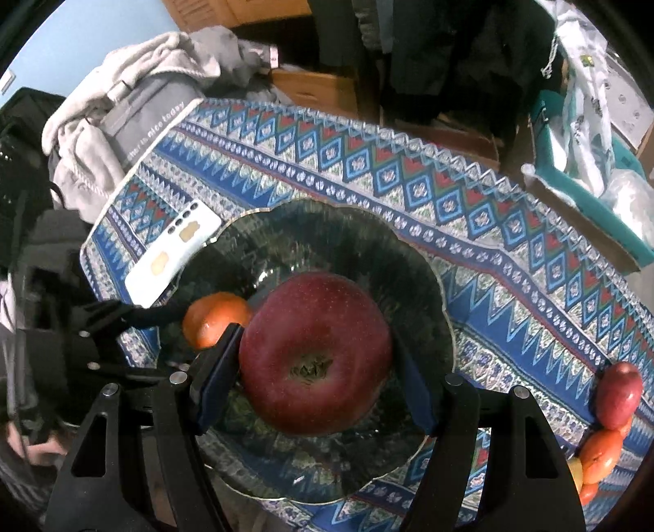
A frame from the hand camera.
From where the picture was taken, pixel (518,339) is about 0.154 m away.
Of the two, pixel (471,147) and pixel (431,308), the one nearest the camera is pixel (431,308).
The distance from the camera to pixel (257,440) is 0.181 m.
The estimated distance from pixel (418,314) to pixel (284,348) is 0.111 m.
Between pixel (284,348) and pixel (418,314), the object deeper in the scene is pixel (418,314).
The estimated depth of pixel (265,430) from the camera is 0.186 m.
